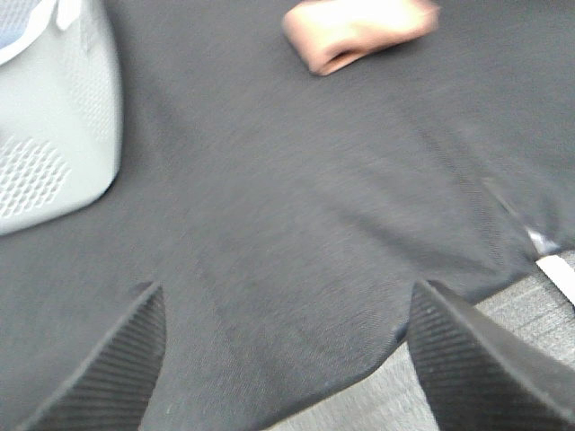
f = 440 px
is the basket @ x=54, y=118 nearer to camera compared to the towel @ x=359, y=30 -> Yes.
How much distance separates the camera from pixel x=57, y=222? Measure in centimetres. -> Pixel x=57, y=222 sits about 45.2 centimetres away.
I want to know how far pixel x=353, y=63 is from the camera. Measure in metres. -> About 0.572 metres.
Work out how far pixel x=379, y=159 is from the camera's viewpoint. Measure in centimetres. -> 47.3 centimetres from the camera.
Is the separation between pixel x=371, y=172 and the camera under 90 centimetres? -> Yes.
